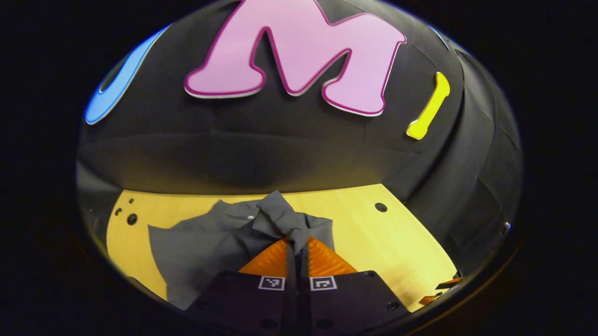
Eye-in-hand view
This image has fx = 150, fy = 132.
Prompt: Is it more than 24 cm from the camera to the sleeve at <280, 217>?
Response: no

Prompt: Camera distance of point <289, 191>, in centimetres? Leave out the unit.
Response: 44.8

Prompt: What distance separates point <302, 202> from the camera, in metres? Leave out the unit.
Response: 0.446

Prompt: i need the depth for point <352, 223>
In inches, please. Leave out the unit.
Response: 15.6

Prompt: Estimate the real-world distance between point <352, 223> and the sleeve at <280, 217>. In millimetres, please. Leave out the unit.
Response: 328

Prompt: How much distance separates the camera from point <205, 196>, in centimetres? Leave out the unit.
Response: 38.0

